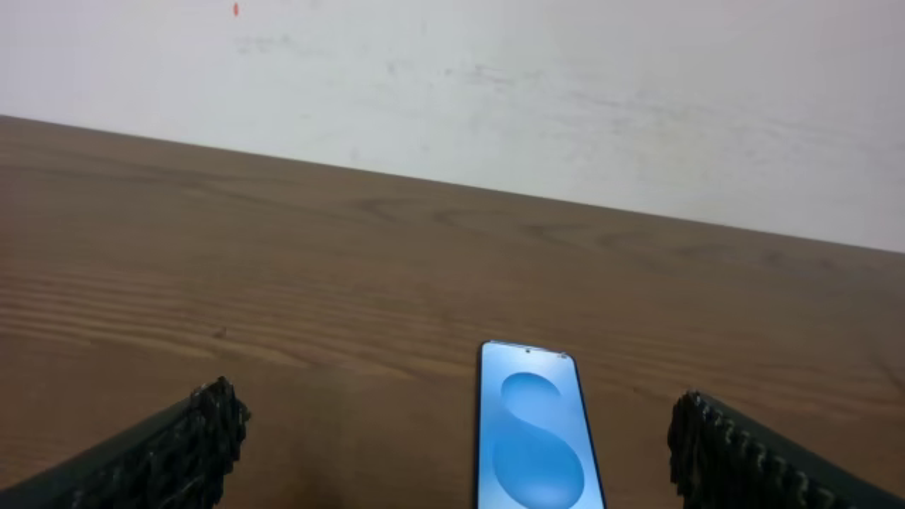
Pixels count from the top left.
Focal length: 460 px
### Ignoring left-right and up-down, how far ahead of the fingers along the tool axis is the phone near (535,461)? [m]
0.119 meters.

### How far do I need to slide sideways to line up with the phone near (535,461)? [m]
Right: 0.048 meters.

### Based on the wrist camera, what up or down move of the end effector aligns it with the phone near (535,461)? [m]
Down: 0.157 meters.

